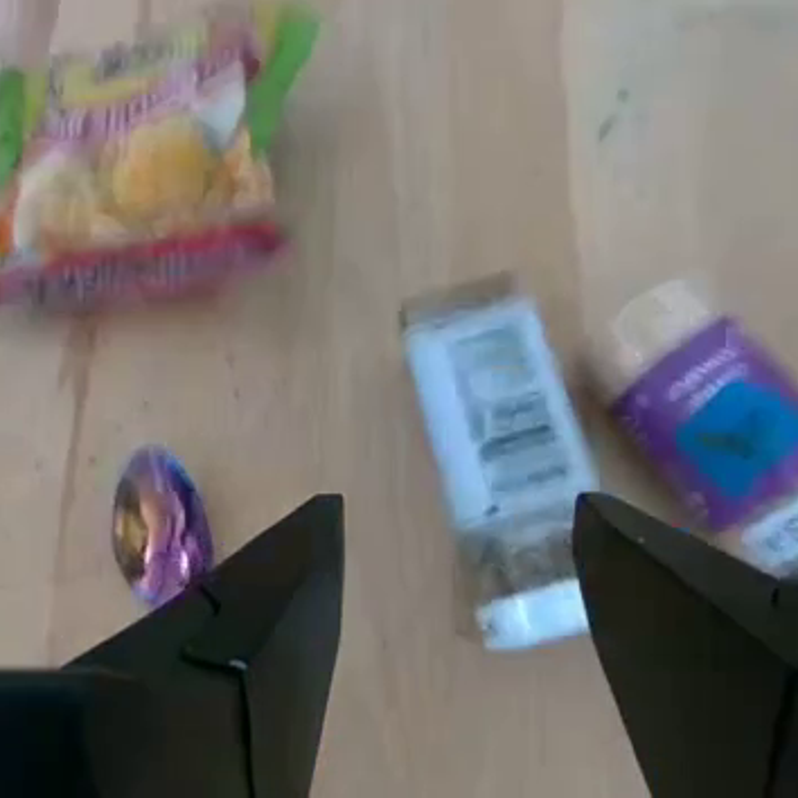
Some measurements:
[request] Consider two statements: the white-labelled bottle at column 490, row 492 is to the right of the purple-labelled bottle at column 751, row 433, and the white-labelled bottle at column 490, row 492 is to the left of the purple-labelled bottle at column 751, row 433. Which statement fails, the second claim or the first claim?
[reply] The first claim
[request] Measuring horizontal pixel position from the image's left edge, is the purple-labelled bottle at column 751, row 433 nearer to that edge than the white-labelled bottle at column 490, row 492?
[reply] No
